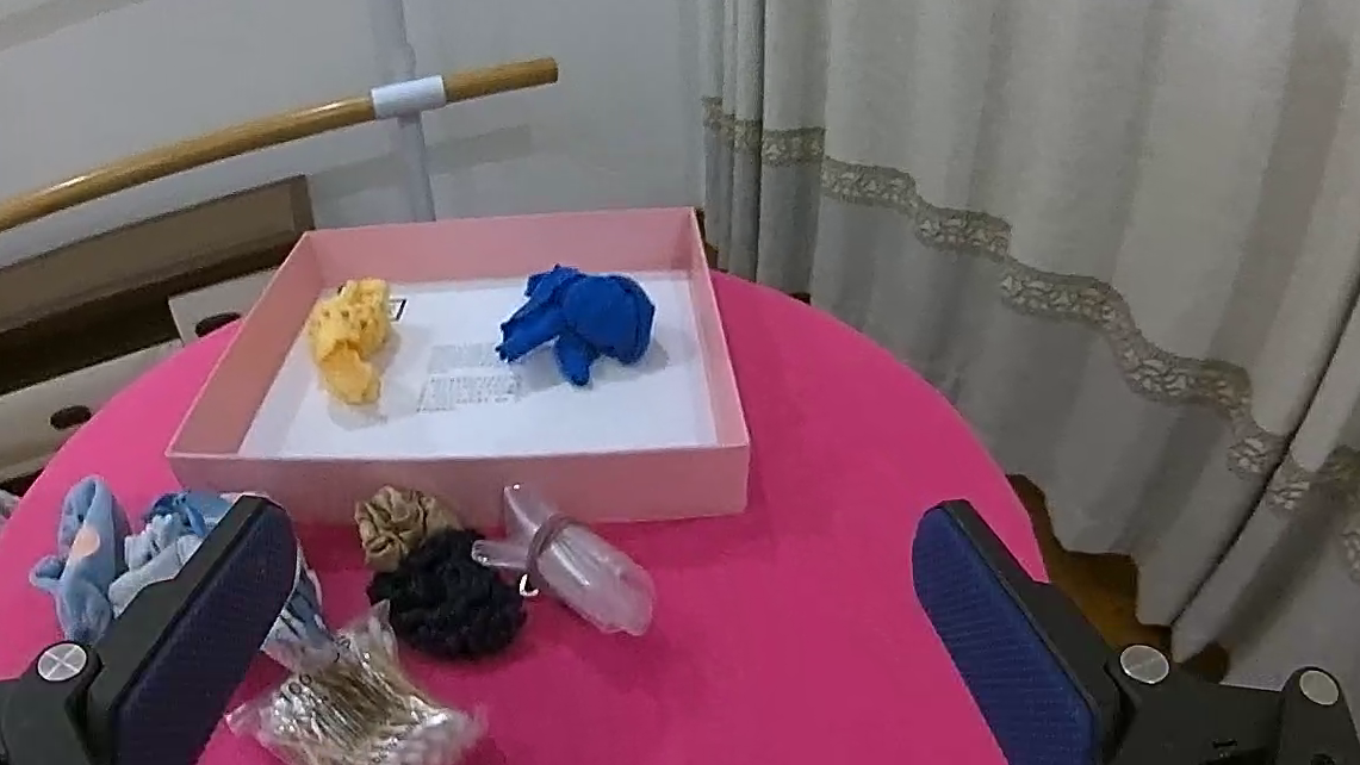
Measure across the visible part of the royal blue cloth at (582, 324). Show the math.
Physical span ≈ 7.9 cm
Endpoints: (523, 304), (646, 346)
Apparent span = √((646 − 523)² + (346 − 304)²) = 130 px
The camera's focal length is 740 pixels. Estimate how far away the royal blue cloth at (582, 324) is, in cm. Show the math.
Distance from the camera = focal length × physical span / apparent span = 740 × 7.9 / 130 = 45.0 cm
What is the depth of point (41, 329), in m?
1.145
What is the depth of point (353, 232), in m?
0.528
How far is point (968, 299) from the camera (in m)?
1.214
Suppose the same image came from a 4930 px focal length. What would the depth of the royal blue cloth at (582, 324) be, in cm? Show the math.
Distance from the camera = focal length × physical span / apparent span = 4930 × 7.9 / 130 = 299.6 cm
